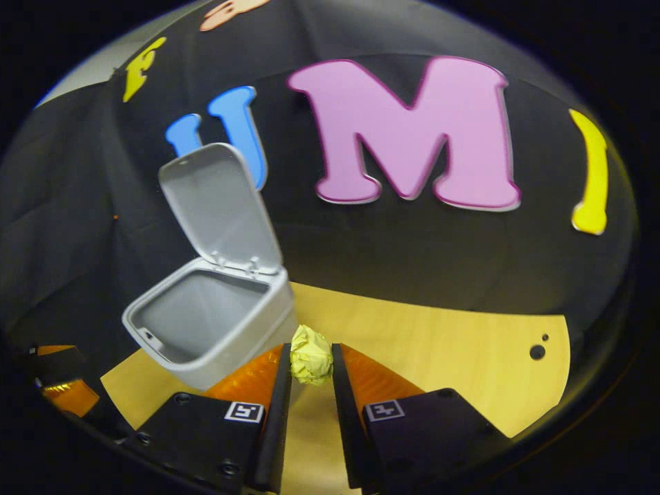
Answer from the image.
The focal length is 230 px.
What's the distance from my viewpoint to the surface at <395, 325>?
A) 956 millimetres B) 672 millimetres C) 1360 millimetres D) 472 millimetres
D) 472 millimetres

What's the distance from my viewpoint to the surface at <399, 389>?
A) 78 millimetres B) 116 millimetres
A) 78 millimetres

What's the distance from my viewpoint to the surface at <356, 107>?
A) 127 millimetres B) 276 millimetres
B) 276 millimetres

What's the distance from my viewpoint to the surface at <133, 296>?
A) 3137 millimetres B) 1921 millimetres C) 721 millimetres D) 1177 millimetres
C) 721 millimetres

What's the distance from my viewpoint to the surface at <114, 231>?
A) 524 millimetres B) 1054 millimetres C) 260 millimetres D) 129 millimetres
A) 524 millimetres

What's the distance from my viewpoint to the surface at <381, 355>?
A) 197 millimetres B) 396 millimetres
B) 396 millimetres

